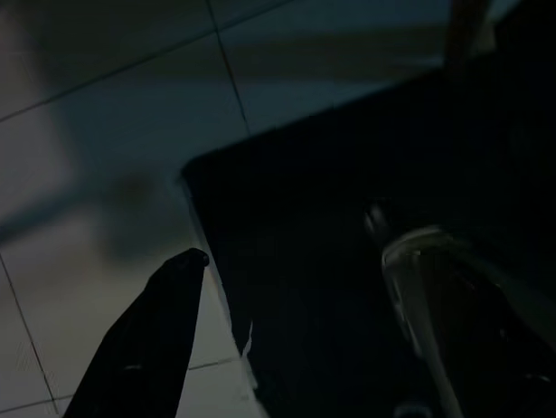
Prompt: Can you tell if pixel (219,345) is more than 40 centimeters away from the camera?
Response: yes

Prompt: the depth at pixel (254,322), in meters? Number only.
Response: 0.635

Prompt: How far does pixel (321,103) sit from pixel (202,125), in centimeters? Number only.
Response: 20.8

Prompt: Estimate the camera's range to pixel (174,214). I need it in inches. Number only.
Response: 25.7

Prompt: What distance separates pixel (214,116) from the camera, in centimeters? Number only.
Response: 63.3

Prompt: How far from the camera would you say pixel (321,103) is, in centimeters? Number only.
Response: 60.3

